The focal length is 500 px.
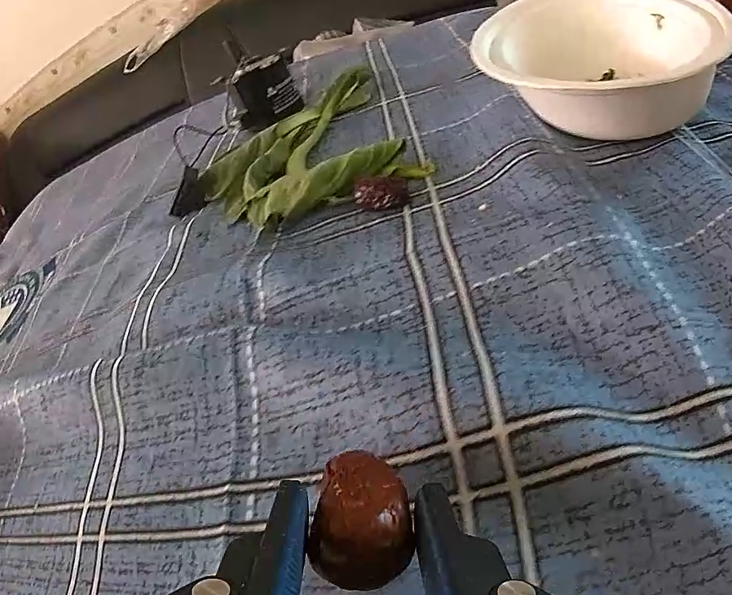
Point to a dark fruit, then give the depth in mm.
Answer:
[359,520], 104 mm

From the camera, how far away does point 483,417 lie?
0.138m

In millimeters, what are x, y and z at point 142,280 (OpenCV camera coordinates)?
(-138, -13, 289)

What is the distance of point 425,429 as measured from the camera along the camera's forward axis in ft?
0.481

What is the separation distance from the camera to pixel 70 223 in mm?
464

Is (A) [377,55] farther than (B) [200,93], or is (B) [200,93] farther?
(B) [200,93]

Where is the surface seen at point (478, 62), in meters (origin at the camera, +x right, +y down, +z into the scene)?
(0.058, -0.125, 0.238)

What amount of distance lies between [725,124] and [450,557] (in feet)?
0.877

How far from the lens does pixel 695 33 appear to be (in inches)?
7.91

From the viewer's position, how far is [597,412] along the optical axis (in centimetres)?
12.6

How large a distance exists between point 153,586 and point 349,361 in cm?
10.7

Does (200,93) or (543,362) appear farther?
(200,93)

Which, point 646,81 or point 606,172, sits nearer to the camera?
point 646,81

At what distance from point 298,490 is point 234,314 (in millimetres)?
121

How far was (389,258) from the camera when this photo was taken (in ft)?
0.686

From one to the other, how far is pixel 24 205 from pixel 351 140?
1.606m

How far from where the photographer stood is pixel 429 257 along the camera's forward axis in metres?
0.201

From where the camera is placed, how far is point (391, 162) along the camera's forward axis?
0.883ft
